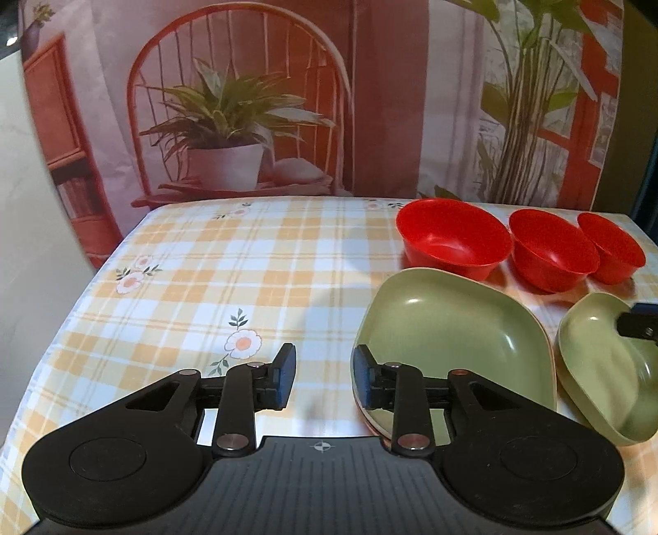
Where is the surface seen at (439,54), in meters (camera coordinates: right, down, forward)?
(0.172, -0.313, 0.323)

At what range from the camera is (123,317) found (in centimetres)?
26.5

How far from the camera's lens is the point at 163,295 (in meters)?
0.29

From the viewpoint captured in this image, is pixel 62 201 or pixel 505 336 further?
pixel 62 201

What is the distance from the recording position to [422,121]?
15.89 inches

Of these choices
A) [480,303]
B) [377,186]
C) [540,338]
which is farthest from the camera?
[377,186]

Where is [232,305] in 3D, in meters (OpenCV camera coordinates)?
(-0.079, 0.028, 0.272)

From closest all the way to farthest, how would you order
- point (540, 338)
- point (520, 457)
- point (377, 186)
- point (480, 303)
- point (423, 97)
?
point (520, 457) → point (540, 338) → point (480, 303) → point (423, 97) → point (377, 186)

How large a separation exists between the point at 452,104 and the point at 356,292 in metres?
0.33

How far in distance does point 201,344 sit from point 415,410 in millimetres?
212

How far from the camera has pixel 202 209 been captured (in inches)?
16.58

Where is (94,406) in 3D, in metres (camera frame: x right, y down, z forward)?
(-0.189, 0.111, 0.188)

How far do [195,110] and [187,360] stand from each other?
401 mm

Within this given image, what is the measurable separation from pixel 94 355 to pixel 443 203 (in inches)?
15.23

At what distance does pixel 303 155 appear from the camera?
47.0cm

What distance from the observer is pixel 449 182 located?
0.46 m

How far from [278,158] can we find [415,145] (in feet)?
0.73

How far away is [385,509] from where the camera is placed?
40mm

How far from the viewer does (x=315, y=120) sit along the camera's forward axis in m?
0.42

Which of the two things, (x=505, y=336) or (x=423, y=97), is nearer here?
(x=505, y=336)

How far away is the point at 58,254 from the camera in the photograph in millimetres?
660

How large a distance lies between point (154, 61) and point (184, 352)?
1.511 ft

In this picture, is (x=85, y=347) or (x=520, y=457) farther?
(x=85, y=347)
